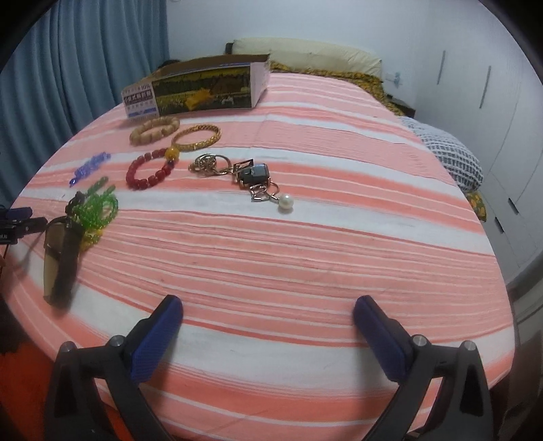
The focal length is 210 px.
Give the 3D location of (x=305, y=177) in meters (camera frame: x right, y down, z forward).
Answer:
(0.034, -0.051, 0.182)

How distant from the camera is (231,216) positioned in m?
0.151

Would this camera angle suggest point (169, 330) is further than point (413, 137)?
No

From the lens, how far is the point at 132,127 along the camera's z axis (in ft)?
0.991

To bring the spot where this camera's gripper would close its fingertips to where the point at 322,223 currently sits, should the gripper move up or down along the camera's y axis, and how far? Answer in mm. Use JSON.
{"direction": "up", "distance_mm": 44}

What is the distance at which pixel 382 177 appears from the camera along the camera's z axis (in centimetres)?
18.7

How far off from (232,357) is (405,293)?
0.111 metres

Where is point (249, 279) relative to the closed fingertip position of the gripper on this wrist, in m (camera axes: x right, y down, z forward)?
(-0.012, -0.010, -0.009)

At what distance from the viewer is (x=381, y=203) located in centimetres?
16.2

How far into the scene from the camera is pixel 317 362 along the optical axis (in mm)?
90

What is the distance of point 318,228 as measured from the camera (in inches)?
5.66

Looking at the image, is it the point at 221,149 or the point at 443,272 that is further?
the point at 221,149

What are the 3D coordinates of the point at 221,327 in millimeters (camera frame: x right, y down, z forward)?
(-25, 50, 102)

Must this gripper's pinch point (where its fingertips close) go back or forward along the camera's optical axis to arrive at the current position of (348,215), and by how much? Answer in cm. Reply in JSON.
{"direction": "forward", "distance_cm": 2.3}

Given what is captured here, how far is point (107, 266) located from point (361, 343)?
0.586 feet

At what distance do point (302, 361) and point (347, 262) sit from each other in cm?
6.8

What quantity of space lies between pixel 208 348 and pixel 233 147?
0.201 metres

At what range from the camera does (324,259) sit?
5.07 inches

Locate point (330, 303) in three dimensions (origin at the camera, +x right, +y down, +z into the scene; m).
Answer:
(0.035, 0.039, 0.111)

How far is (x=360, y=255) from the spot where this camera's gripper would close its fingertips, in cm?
6.5

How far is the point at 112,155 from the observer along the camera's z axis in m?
0.233

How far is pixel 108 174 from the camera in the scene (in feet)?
0.655

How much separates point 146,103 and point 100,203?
10.77 inches

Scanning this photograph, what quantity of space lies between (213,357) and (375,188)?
0.188 m

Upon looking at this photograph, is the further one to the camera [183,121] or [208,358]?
[183,121]

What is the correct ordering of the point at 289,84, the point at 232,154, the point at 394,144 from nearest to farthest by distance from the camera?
the point at 232,154 < the point at 394,144 < the point at 289,84

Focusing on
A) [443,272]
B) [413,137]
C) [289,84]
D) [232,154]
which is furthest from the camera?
[289,84]
